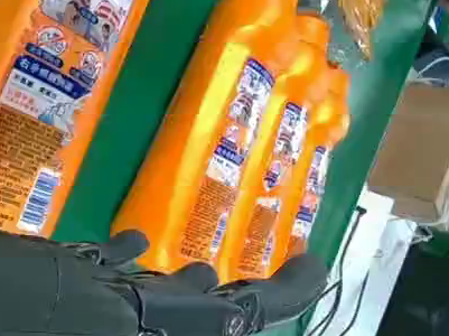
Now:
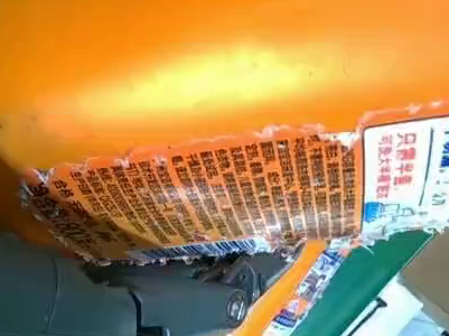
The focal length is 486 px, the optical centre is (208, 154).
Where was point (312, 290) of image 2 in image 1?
[317, 185]
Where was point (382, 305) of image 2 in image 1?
[362, 212]
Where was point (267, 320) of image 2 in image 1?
[292, 217]
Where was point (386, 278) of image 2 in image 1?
[359, 186]
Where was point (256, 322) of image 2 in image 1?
[285, 219]
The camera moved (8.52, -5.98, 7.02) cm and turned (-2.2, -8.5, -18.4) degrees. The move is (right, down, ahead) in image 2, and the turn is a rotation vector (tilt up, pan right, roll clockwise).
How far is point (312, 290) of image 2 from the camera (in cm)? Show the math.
Match in image 1: (317, 185)
Lens distortion: small
Without the rotation = (317, 185) rotated by (2.2, 8.5, 18.4) degrees = (381, 213)
Disparity in y = 213 - 290 = -77 px
Pixels from centre = 213 - 154 = 59 px
Depth = (focal length * move down - pixels from centre * move ahead) / disparity = (486 * (-5.98) - 59 * 7.02) / (-77) = (-2906.28 - 414.18) / (-77) = -3320.46 / (-77) = 43.1 cm
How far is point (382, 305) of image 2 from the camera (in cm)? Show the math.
Match in image 1: (362, 212)
Lens distortion: small
Without the rotation = (362, 212) rotated by (2.2, 8.5, 18.4) degrees = (418, 256)
Disparity in y = 256 - 305 = -49 px
Pixels from centre = 256 - 154 = 102 px
Depth = (focal length * move down - pixels from centre * move ahead) / disparity = (486 * (-5.98) - 102 * 7.02) / (-49) = (-2906.28 - 716.04) / (-49) = -3622.32 / (-49) = 73.9 cm
